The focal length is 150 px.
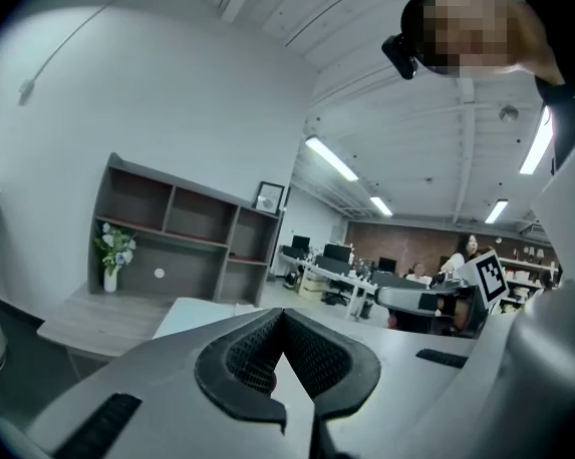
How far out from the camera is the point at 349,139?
2173 mm

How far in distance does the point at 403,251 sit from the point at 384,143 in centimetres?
366.4

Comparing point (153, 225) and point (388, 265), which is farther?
point (388, 265)

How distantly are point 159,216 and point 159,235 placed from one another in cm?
8.9

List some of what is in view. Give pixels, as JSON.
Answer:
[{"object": "folder", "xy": [190, 316]}]

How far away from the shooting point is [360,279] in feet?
8.109

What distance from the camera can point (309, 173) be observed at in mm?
3644

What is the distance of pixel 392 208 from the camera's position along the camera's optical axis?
165.07 inches

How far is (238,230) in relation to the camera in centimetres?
86.6

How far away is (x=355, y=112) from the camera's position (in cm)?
162.8

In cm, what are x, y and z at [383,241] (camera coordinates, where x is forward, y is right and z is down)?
(468.9, 326.4, 37.2)

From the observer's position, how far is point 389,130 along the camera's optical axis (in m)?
1.700

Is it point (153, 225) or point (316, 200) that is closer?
point (153, 225)

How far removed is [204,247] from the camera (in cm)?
74.8

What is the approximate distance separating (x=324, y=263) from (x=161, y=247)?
2.856m

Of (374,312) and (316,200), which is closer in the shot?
(374,312)

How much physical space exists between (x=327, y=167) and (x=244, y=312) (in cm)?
322.2

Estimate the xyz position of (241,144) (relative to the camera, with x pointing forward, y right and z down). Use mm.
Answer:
(823, -272, -512)
